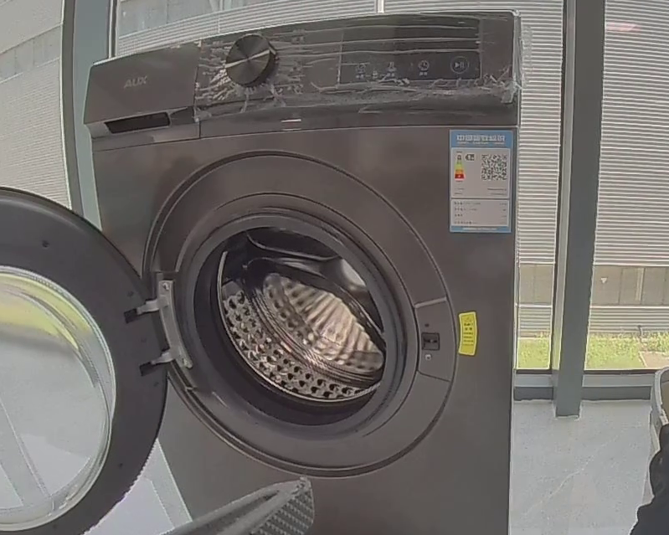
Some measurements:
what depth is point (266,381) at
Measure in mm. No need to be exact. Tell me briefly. Approximately 693 mm.
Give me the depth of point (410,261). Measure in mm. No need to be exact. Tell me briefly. 493 mm from the camera.
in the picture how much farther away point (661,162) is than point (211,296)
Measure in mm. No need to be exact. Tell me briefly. Roughly 163 mm farther from the camera.
